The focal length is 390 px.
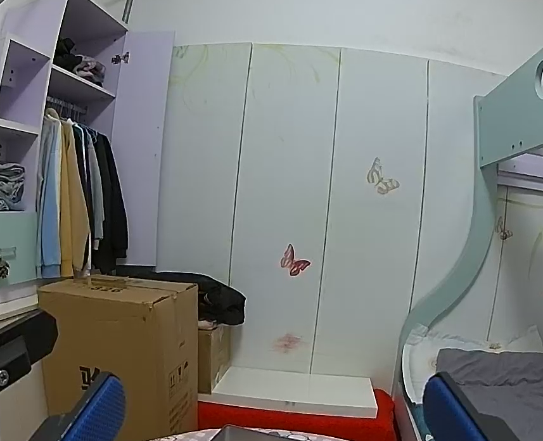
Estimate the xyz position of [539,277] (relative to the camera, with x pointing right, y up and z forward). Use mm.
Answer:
(1202, -220, 1450)

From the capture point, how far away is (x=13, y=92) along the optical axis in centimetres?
120.3

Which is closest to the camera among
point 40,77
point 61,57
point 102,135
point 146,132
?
point 40,77

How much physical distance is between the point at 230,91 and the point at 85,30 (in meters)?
0.78

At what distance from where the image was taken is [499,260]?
148.8 centimetres

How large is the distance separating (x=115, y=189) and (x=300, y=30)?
3.522 feet

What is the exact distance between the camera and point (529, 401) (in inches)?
38.85

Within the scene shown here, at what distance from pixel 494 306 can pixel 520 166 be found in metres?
0.62

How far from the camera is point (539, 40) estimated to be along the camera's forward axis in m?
1.48

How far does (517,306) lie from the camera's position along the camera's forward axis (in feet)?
4.81

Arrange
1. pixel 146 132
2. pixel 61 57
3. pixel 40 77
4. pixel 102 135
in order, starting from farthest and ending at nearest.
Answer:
pixel 146 132 → pixel 102 135 → pixel 61 57 → pixel 40 77

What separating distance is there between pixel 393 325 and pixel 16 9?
7.006 feet

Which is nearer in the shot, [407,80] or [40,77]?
[40,77]

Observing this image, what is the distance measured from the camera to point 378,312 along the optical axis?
1.58 m

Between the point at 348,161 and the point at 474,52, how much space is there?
0.83 meters

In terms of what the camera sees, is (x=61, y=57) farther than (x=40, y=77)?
Yes

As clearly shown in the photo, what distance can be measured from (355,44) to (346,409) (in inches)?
59.65

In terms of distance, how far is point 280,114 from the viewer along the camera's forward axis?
1646 mm

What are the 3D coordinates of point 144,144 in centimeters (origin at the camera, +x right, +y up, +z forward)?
(-55.8, 34.6, 165.4)

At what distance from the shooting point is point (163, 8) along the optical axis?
68.87 inches

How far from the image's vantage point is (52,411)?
3.413ft

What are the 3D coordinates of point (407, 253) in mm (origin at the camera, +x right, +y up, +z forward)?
(563, -130, 1562)

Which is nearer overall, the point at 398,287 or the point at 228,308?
the point at 228,308
